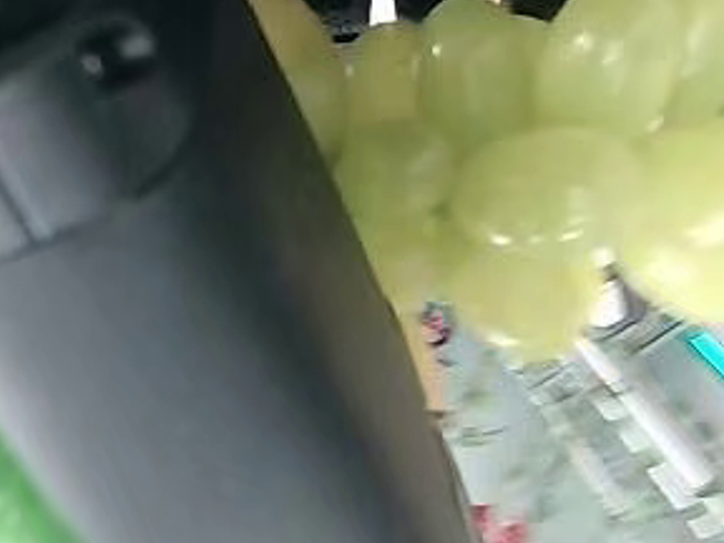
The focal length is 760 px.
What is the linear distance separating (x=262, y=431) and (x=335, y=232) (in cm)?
1.9

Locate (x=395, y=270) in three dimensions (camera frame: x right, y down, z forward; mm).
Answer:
(4, 0, 102)

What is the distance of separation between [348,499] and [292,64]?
0.06 m

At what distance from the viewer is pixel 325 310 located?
7.0 cm

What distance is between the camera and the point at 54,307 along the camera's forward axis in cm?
5.9

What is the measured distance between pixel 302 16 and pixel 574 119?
0.136 ft

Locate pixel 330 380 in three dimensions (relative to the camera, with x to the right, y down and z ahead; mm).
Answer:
(-3, 10, 72)

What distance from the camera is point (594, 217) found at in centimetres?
10.0

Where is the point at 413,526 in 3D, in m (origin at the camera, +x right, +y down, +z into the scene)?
(0.005, 0.027, 0.084)

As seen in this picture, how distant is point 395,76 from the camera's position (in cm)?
11.0

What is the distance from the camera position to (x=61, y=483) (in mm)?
70

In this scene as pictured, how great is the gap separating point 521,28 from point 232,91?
0.06 meters

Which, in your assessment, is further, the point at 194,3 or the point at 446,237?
the point at 446,237

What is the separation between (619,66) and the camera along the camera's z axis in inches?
4.09

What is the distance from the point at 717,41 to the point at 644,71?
0.53 inches

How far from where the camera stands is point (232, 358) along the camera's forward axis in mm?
65

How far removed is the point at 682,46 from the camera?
0.11 metres

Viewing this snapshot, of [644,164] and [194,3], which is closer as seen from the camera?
[194,3]

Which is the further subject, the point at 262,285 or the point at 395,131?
the point at 395,131

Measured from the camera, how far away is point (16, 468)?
92 mm
